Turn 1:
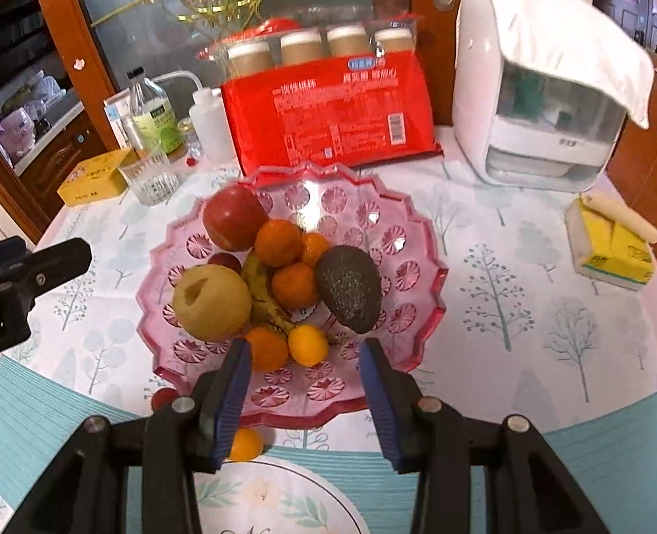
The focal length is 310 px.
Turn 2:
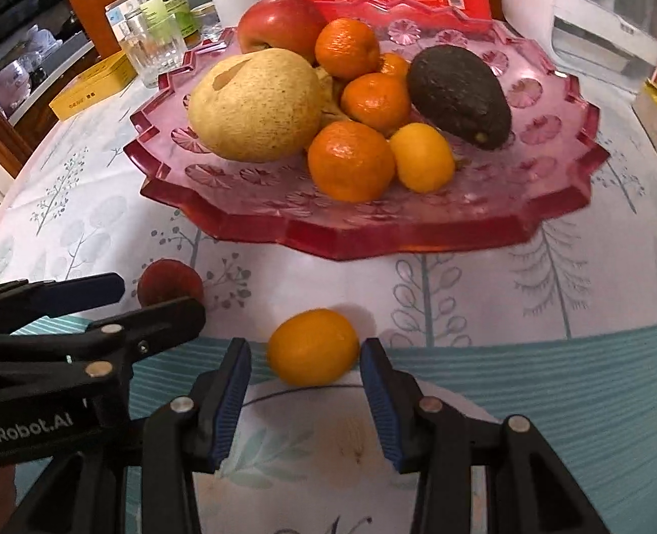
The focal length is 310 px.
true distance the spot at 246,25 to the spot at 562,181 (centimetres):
21.3
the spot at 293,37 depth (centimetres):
16.3
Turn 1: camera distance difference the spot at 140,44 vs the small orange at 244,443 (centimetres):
19.2
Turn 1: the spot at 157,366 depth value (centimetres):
20.5
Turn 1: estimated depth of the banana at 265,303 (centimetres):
27.9
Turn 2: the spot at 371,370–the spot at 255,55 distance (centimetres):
15.3
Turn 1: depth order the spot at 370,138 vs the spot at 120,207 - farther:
spot at 120,207
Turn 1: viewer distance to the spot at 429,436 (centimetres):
7.1
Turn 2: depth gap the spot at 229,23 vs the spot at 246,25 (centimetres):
15.7
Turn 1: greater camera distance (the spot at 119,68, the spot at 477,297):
spot at 119,68
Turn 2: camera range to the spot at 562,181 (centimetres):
8.9
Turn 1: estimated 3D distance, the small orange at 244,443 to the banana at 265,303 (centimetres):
12.8
